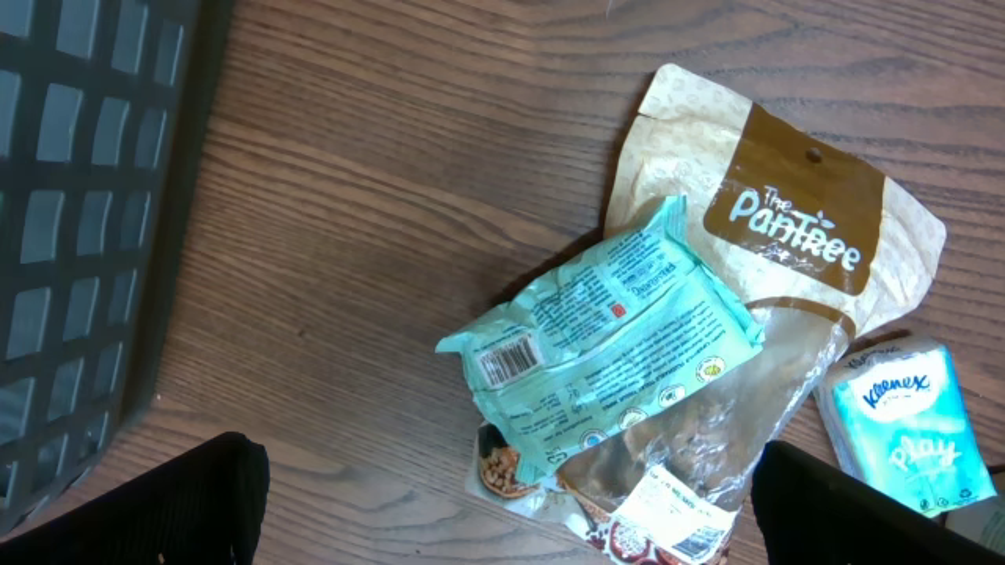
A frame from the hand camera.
If the brown PanTree pouch @ column 811, row 233 were picked up and set down at the teal packet @ column 625, row 328, it would have traveled across the image to the left.
The way the brown PanTree pouch @ column 811, row 233 must go, vertically in the frame, to land at the teal packet @ column 625, row 328 is down.
